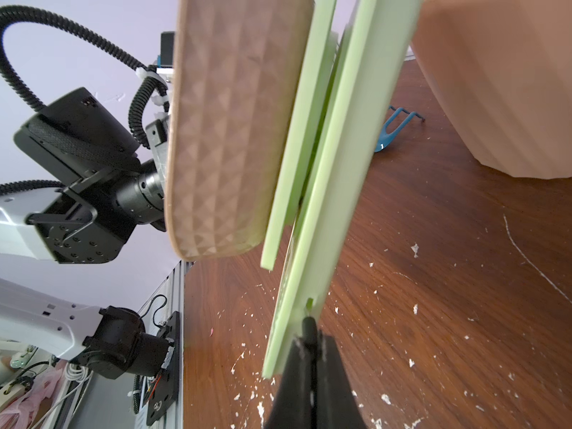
camera range to pixel x=525, y=92 (cm) ... 14.4
pixel x=143, y=328 distance to camera (cm) ... 49.7
estimated 3D distance, pixel x=438, y=313 to pixel x=109, y=134 (cm) ... 33.7
d(pixel x=143, y=328, pixel x=248, y=204) (cm) ... 52.1
pixel x=169, y=178 to pixel x=525, y=92 dist (cm) ... 21.4
